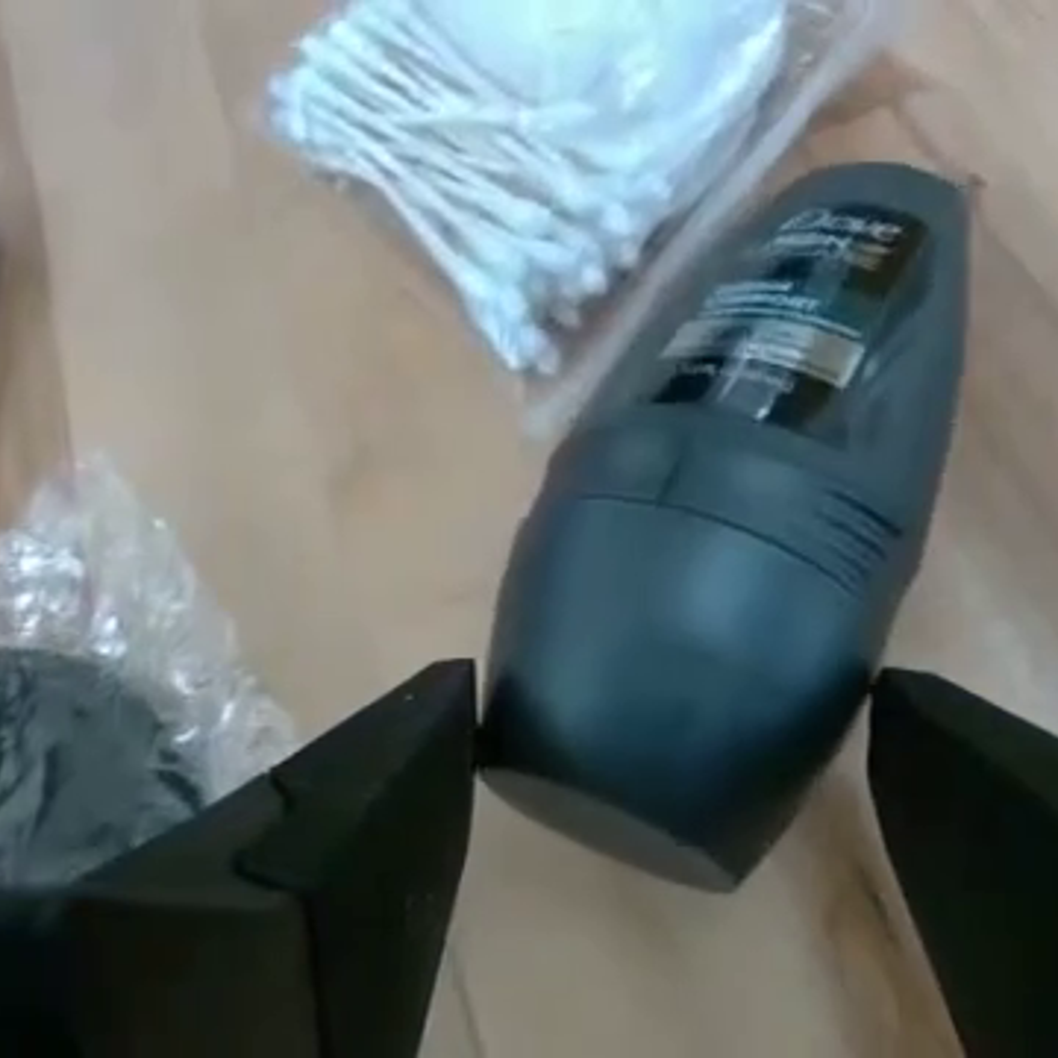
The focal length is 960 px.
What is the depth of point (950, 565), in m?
0.138
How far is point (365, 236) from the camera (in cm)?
18.4
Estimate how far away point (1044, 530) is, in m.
0.138
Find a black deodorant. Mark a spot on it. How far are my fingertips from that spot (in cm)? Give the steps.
Where the fingertips would meet: at (675, 696), depth ≈ 10.9 cm
Black deodorant: at (715, 556), depth ≈ 9.5 cm
Ahead = object depth - fingertip depth = 9.5 - 10.9 = -1.4 cm
Right of the fingertips ≈ 0.3 cm
Down from the fingertips ≈ -1.6 cm
Straight-line distance = √(ahead² + right² + down²) = √((-1.4)² + 0.3² + (-1.6)²) = 2.1 cm
